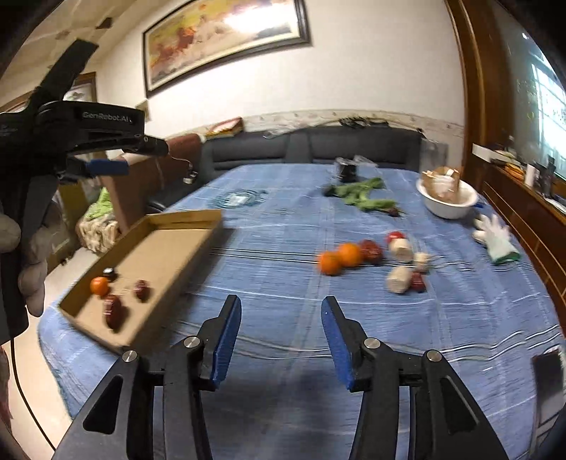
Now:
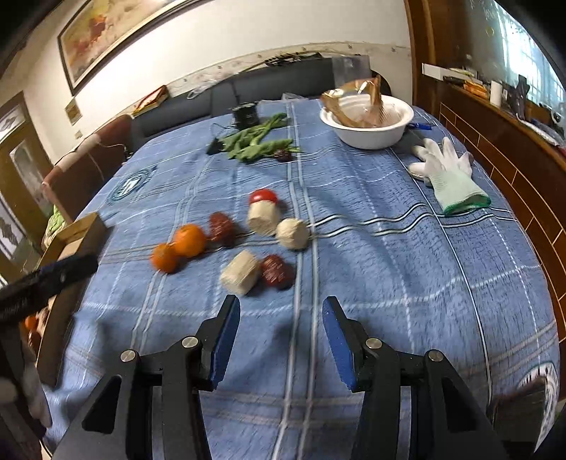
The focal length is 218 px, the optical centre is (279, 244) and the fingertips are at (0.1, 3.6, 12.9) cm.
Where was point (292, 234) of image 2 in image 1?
[426, 260]
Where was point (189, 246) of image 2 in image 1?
[351, 259]
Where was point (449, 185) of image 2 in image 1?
[497, 246]
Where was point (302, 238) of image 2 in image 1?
[426, 266]
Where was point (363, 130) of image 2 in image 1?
[448, 204]
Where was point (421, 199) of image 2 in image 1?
[482, 253]
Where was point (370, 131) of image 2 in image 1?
[452, 205]
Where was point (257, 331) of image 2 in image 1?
[414, 313]
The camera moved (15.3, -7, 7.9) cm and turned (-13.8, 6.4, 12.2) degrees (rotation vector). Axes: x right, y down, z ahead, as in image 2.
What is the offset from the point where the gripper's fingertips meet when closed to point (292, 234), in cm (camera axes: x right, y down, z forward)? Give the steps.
Match in image 1: (426, 260)
Lens distortion: too large to triangulate
Depth by eye ≈ 18.1 cm
Right of the camera = (x − centre x) × depth ÷ focal length = (292 − 279) × 18.1 ÷ 218 = 1.1 cm
Down from the camera = (y − centre y) × depth ÷ focal length = (234 − 244) × 18.1 ÷ 218 = -0.8 cm
Offset = (right, down, depth) − fingertips = (1.1, -0.8, 18.1) − (0.1, 3.6, 12.9) = (1.0, -4.4, 5.2) cm
Between the fingers? no
